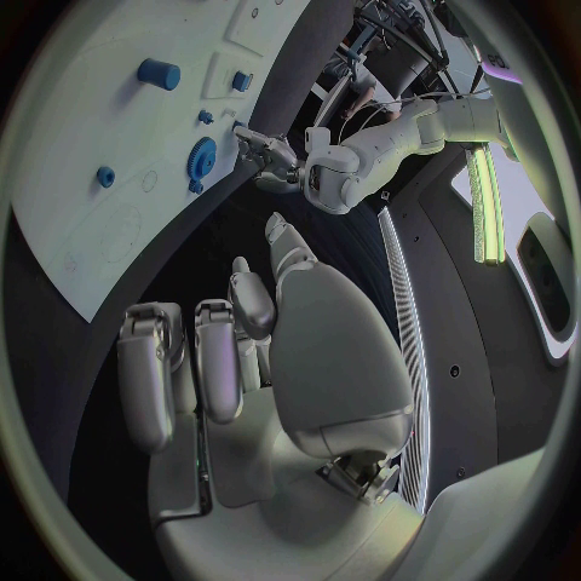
the spot at pixel x=144, y=233 depth value (m): 0.18
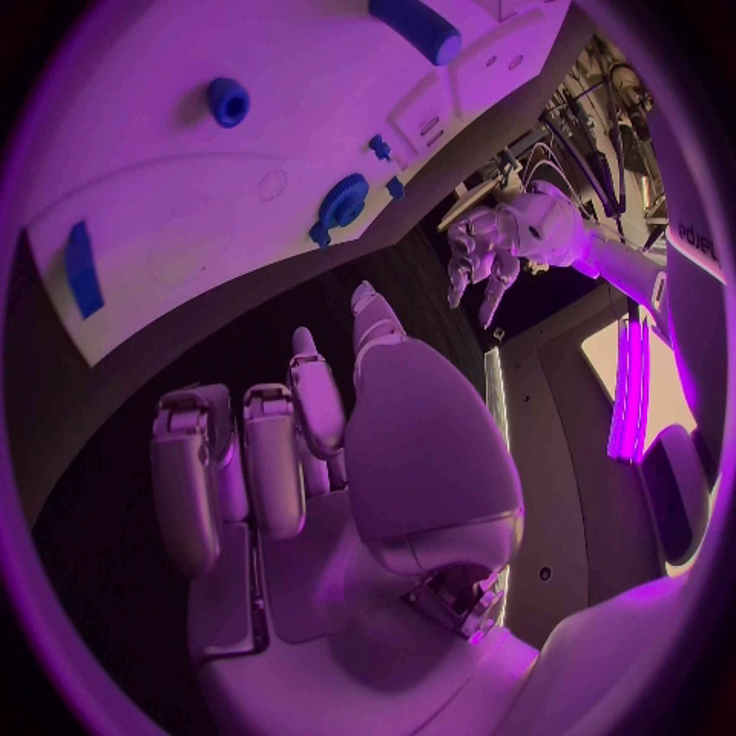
the gear at x=342, y=207 depth value (m): 0.18
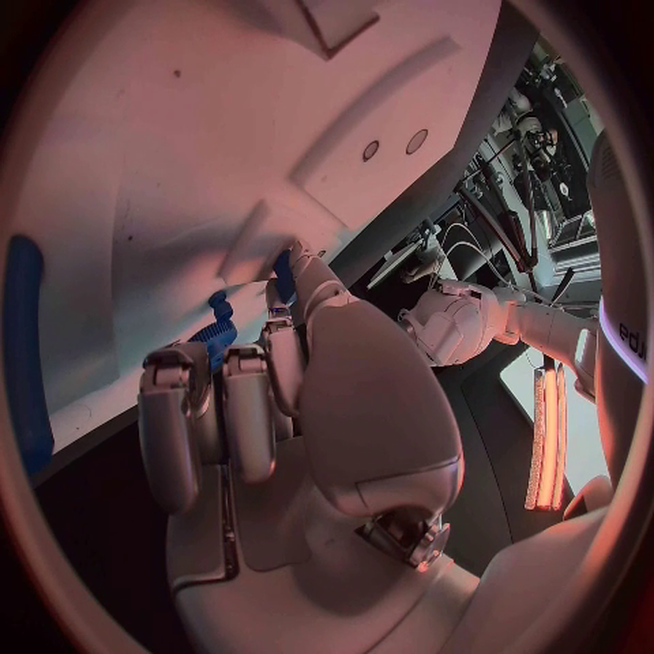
the gear at x=214, y=334 depth value (m): 0.15
